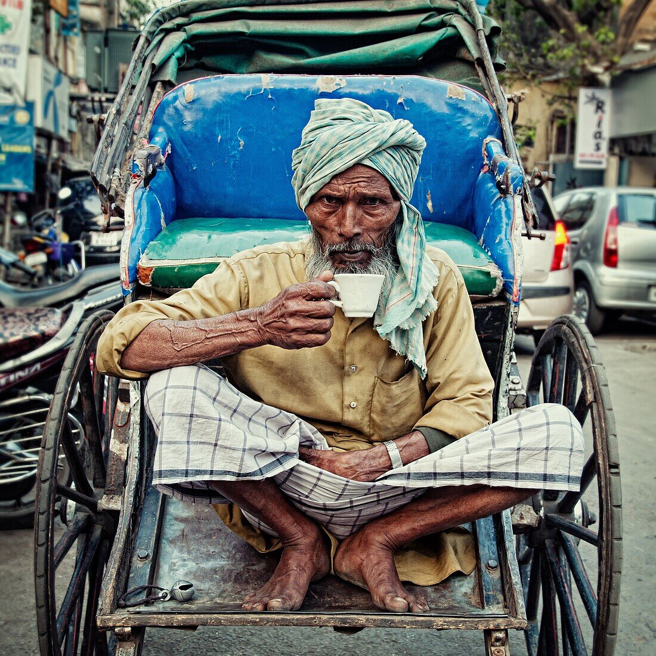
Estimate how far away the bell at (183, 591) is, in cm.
208.4
